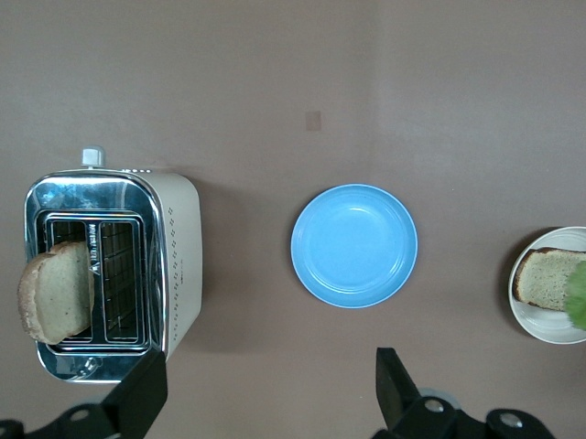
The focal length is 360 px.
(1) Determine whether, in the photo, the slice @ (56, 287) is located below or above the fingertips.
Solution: above
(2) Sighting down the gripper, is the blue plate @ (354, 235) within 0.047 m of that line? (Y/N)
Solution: N
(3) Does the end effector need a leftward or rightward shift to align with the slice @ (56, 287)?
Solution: left
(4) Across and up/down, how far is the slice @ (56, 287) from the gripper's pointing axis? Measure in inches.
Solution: 9.5 in to the left; 0.9 in down
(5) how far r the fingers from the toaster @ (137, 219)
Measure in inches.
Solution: 11.1 in
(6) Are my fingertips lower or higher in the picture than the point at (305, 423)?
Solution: higher
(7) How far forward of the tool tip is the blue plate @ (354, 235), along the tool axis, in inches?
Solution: 16.0 in
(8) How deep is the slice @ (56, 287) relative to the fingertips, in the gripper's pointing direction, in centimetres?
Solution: 20.3 cm
